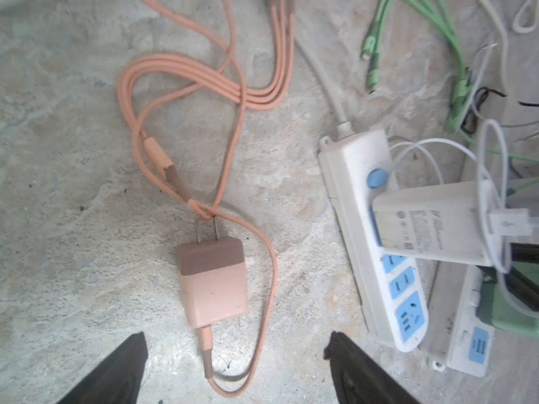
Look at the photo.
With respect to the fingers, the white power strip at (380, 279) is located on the right.
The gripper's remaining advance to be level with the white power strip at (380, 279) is 0.09 meters.
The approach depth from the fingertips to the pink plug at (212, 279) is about 0.05 meters.
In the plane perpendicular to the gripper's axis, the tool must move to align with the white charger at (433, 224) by 0.13 meters to the right and 0.02 meters up.
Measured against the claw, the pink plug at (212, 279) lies left.
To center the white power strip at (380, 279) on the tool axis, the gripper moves 0.12 meters to the right and 0.05 meters down.
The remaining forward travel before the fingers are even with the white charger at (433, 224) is 0.06 meters.
